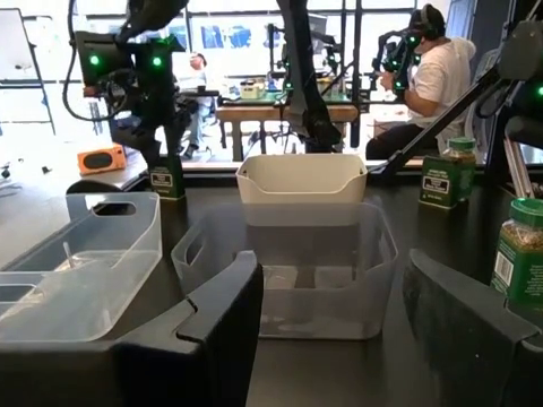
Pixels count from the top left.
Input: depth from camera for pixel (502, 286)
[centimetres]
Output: 36.8 cm
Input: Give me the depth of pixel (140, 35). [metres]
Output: 0.550 m
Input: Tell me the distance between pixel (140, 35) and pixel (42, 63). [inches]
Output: 152.1 in
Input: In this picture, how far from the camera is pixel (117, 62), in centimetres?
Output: 54.6 cm
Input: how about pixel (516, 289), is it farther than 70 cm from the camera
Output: no
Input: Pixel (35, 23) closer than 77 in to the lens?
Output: no
